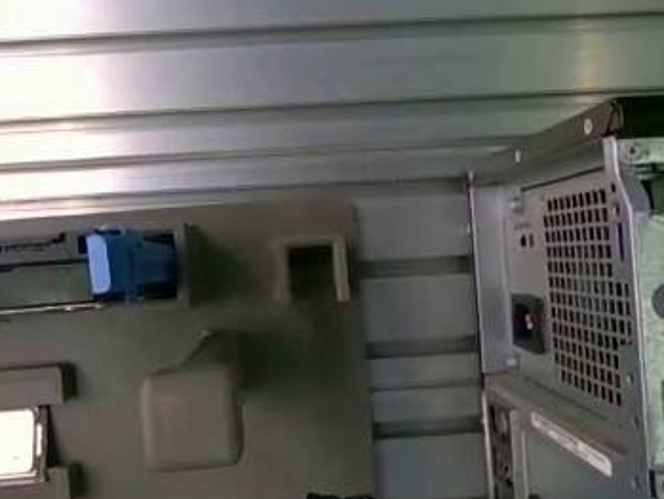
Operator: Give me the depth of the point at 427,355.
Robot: About 14.8 inches
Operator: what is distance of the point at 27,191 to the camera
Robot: About 14.3 inches
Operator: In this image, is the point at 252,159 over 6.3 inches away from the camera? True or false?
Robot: True
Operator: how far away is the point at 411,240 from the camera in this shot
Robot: About 14.8 inches
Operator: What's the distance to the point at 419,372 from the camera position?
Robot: About 14.8 inches
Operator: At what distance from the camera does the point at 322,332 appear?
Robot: About 14.4 inches
